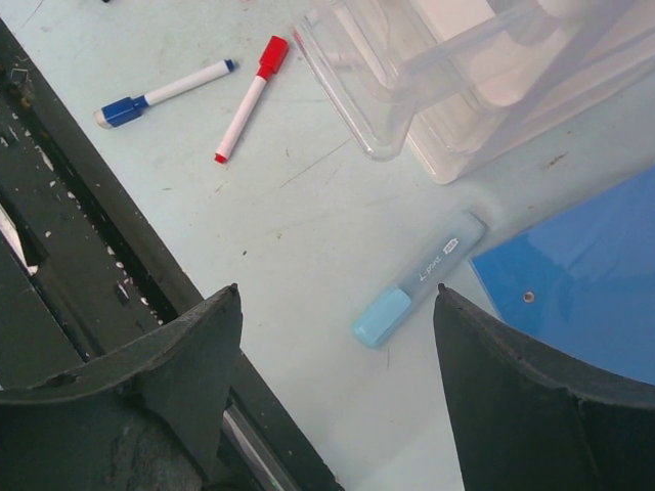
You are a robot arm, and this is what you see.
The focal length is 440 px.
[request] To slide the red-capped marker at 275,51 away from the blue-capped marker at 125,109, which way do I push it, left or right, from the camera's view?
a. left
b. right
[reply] b
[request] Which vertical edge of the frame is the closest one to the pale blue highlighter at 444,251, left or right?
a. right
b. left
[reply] a
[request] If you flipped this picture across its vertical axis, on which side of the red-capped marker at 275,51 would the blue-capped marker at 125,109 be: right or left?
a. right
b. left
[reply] a
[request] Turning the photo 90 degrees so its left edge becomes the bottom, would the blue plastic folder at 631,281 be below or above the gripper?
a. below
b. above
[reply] b
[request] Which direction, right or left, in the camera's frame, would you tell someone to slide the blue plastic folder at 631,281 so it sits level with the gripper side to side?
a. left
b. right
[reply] a
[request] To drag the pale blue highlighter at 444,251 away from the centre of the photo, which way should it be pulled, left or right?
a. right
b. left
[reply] a
